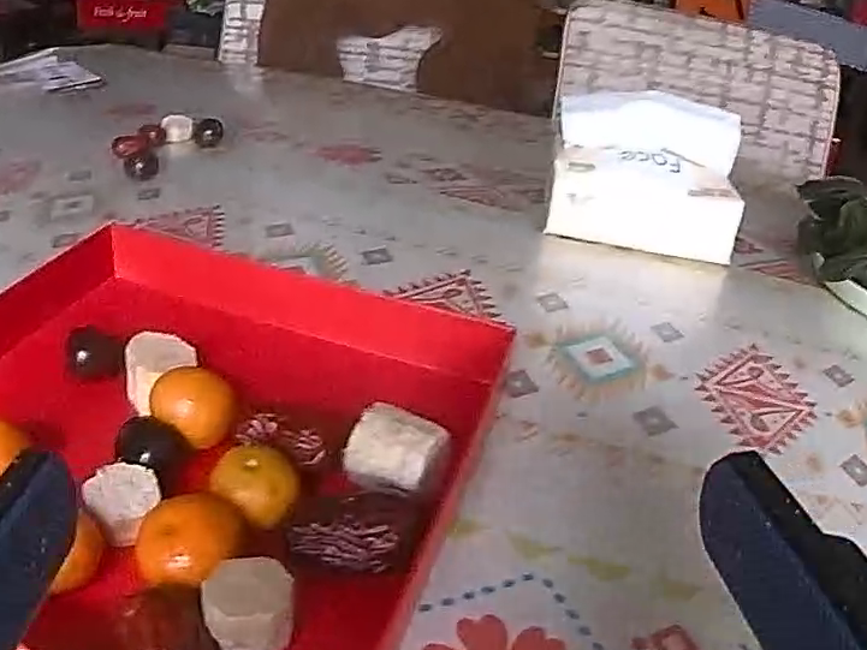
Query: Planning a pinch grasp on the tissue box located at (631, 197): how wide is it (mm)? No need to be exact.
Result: 71 millimeters.
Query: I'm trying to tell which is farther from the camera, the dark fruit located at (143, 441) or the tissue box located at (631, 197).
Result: The tissue box.
